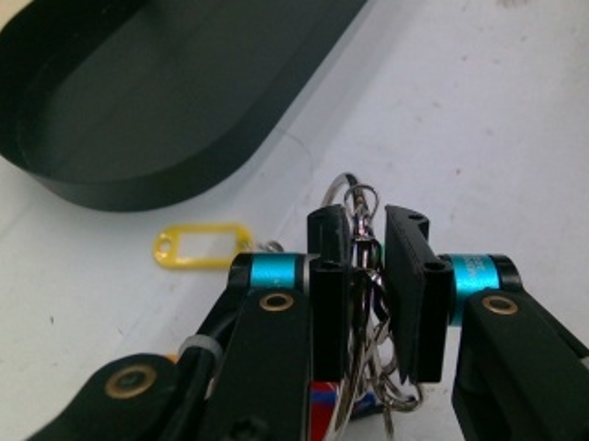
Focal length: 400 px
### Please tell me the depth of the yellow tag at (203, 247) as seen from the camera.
20 centimetres, roughly.

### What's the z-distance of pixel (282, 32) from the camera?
Depth: 26 centimetres.

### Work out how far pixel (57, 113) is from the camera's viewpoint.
24 centimetres or so.

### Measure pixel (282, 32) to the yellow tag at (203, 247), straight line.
Just about 15 centimetres.

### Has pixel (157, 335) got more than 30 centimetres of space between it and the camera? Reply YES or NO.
NO

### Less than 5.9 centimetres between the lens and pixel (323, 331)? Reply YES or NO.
NO

